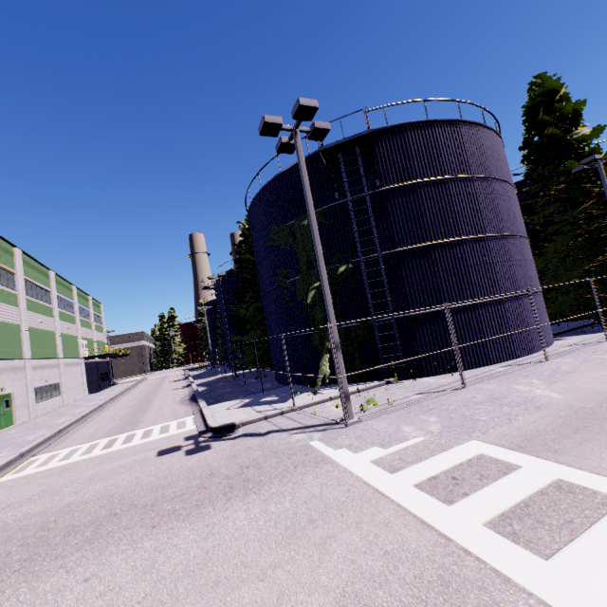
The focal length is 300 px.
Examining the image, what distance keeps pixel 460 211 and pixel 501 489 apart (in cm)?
1303

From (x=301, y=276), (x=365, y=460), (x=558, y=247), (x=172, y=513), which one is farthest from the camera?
(x=558, y=247)

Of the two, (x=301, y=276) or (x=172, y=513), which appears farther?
(x=301, y=276)

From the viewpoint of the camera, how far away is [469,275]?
1434cm

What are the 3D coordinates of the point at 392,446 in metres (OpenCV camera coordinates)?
(2.17, 3.50, 7.43)

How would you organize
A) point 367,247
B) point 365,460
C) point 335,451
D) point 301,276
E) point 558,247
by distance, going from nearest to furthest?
point 365,460
point 335,451
point 367,247
point 301,276
point 558,247

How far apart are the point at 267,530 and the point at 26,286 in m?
35.0

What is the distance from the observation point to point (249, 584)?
3979 mm

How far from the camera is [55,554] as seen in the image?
547 cm

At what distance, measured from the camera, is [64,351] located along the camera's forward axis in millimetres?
35250

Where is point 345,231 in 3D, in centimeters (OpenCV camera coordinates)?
(212, -360, 1526)

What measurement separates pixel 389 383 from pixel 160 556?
11002 millimetres

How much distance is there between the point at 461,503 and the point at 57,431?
20356 mm

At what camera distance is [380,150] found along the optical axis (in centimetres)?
1494

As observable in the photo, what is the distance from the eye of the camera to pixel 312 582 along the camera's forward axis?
3.83 m

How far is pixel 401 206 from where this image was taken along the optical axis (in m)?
14.6

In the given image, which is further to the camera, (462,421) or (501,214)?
(501,214)

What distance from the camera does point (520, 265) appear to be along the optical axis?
15688 mm

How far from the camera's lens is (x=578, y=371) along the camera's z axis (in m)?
10.9

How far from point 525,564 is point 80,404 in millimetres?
38772

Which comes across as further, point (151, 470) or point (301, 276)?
point (301, 276)

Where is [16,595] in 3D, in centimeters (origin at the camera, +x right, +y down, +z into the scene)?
(-434, 441, 459)

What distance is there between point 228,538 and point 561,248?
81.2 feet
